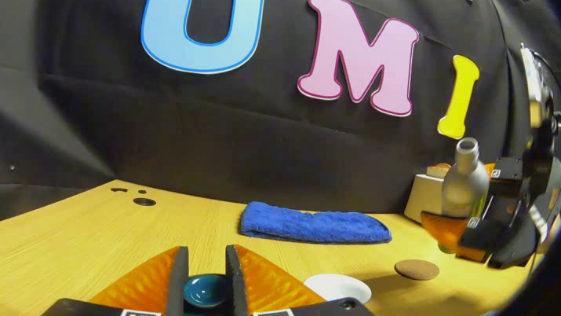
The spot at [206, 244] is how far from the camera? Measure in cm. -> 38.9 centimeters.
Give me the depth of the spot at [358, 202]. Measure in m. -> 0.740 meters.
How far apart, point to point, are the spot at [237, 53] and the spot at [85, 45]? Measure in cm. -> 40.1 centimeters.
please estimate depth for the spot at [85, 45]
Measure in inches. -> 16.9 inches.
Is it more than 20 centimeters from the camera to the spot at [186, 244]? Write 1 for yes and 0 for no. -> 1
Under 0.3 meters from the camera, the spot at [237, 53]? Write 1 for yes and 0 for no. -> 0
